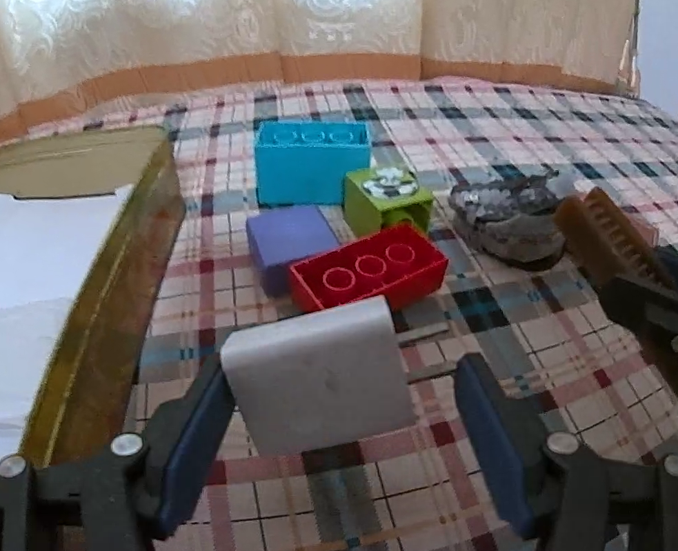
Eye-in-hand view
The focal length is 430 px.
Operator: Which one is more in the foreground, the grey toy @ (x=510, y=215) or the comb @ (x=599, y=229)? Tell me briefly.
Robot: The comb is closest.
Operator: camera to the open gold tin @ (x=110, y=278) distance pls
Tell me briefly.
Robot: Close to 14.0cm.
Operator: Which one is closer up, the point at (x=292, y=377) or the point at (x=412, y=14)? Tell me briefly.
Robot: The closer one is the point at (x=292, y=377).
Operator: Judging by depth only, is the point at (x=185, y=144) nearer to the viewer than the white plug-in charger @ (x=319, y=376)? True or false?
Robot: false
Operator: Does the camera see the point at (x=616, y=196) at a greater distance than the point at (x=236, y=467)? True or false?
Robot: true
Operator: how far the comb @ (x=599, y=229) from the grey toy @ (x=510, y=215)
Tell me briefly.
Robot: 6.5cm
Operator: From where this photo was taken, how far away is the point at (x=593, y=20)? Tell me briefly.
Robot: Roughly 37.5cm.
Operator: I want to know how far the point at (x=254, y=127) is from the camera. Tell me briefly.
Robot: About 32.3cm from the camera.
